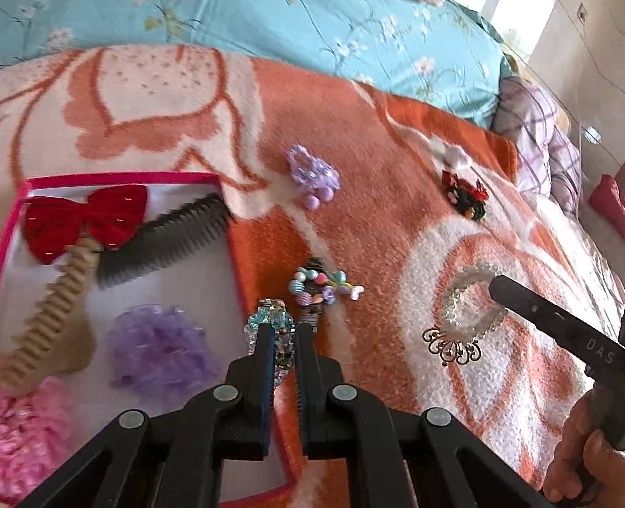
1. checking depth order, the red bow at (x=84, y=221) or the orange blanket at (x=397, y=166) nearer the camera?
The red bow.
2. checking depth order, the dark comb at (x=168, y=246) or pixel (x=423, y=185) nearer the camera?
The dark comb at (x=168, y=246).
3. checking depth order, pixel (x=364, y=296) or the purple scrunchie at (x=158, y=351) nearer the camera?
The purple scrunchie at (x=158, y=351).
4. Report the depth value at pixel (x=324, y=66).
About 51.7 centimetres.
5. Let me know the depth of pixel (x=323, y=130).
About 45.4 centimetres.
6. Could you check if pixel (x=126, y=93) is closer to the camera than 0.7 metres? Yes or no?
Yes.
